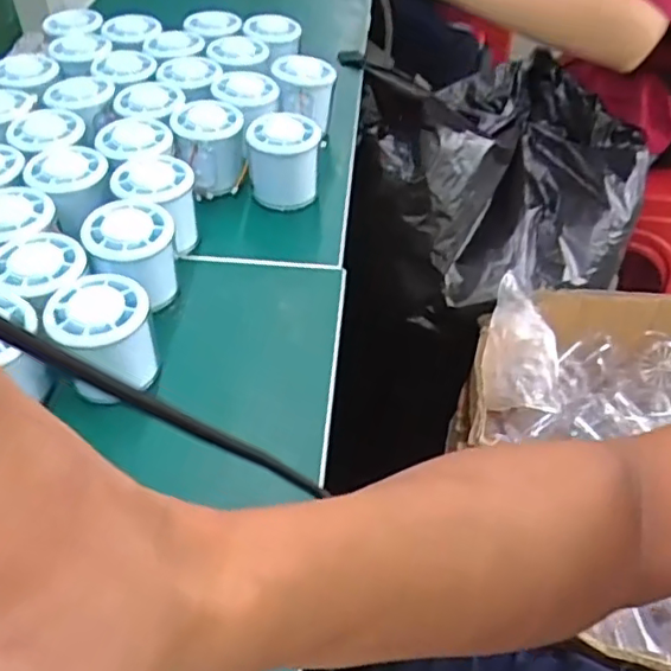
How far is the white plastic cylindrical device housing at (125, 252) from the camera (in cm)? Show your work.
Edges: (151, 202), (151, 311)
Actual size ≈ 7.3 cm
Size in the image = 311 - 202 = 109 px
Focal length ≈ 680 px
Depth = focal length × actual size / size in the image = 680 × 7.3 / 109 = 45.5 cm
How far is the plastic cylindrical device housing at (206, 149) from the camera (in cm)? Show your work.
Edges: (208, 99), (208, 199)
Actual size ≈ 8.2 cm
Size in the image = 199 - 99 = 100 px
Depth = focal length × actual size / size in the image = 680 × 8.2 / 100 = 55.8 cm
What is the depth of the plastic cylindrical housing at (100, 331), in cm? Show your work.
Edges: (103, 273), (103, 404)
Actual size ≈ 7.9 cm
Size in the image = 404 - 273 = 131 px
Depth = focal length × actual size / size in the image = 680 × 7.9 / 131 = 41.0 cm
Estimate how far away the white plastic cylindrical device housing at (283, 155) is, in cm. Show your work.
Edges: (283, 112), (283, 211)
Actual size ≈ 7.9 cm
Size in the image = 211 - 112 = 99 px
Depth = focal length × actual size / size in the image = 680 × 7.9 / 99 = 54.3 cm
